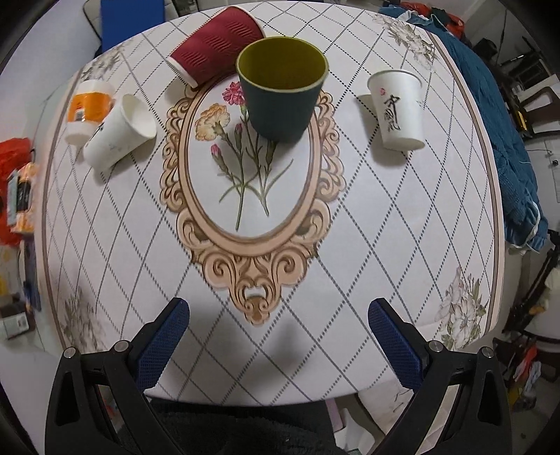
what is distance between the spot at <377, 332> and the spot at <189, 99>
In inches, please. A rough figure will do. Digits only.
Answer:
13
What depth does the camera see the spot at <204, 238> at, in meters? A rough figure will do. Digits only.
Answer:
0.23
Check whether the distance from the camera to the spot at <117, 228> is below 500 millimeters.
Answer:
yes
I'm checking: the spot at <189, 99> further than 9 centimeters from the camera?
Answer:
yes
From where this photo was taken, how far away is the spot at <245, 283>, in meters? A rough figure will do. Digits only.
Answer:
0.23
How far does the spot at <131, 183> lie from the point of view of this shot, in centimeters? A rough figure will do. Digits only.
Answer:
23
